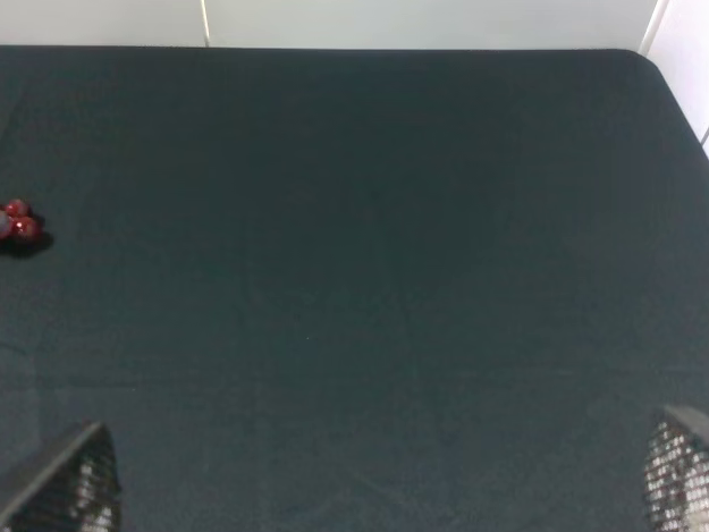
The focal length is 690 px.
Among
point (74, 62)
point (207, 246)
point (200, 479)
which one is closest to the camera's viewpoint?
point (200, 479)

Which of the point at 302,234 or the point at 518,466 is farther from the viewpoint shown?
the point at 302,234

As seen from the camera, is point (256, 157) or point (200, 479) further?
point (256, 157)

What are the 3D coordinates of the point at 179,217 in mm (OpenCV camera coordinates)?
(-126, -35, 501)

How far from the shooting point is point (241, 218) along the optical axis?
0.50m

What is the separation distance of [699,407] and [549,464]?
0.11 metres

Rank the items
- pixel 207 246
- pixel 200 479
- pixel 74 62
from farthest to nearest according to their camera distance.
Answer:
pixel 74 62, pixel 207 246, pixel 200 479

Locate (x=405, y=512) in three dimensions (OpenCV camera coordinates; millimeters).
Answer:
(27, 130, 367)

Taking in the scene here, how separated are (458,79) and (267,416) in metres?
0.38

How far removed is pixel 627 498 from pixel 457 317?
145 mm

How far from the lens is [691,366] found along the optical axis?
0.44 meters

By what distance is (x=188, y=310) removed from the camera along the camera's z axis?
446 mm

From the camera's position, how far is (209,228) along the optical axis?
495 mm

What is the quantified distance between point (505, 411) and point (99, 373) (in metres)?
0.24

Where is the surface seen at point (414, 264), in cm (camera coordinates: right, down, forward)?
(4.2, -0.1, 48.4)

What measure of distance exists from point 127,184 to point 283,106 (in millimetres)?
154

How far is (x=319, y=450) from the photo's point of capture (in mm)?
387

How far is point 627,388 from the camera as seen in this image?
0.43 meters

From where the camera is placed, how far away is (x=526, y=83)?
64.3 centimetres

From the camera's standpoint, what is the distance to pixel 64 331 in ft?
1.41

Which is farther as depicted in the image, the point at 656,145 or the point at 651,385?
the point at 656,145

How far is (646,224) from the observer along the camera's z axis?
525 mm

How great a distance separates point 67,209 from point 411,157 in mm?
264
